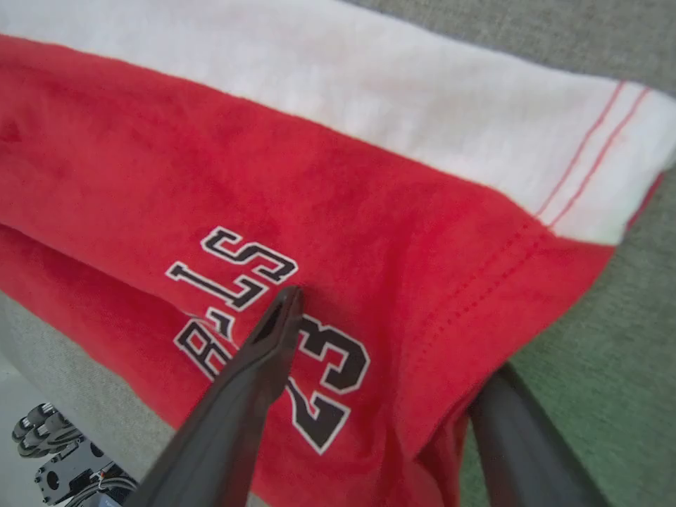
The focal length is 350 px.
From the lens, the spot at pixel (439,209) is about 9.5 centimetres away.
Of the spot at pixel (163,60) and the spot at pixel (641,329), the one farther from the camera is the spot at pixel (163,60).
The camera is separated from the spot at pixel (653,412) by 7.7 centimetres.
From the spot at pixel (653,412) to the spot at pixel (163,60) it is 18.5 centimetres.
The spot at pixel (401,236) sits 9.9 centimetres from the camera.
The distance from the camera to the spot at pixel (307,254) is 10.7 centimetres.
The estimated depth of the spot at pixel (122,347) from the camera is 12.8 centimetres.
